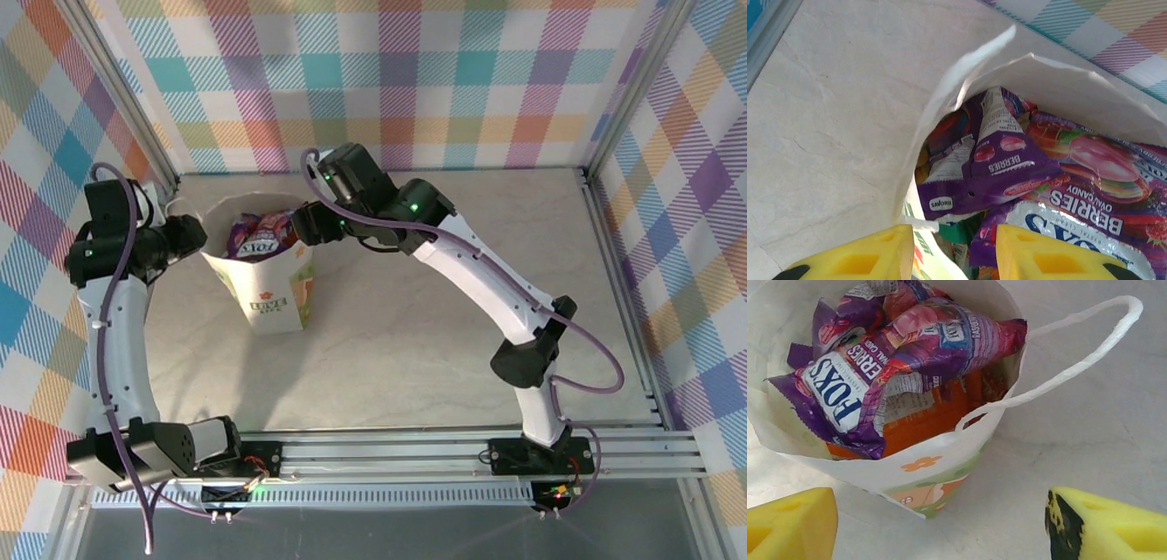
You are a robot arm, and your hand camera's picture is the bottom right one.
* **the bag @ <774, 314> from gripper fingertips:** 27 cm
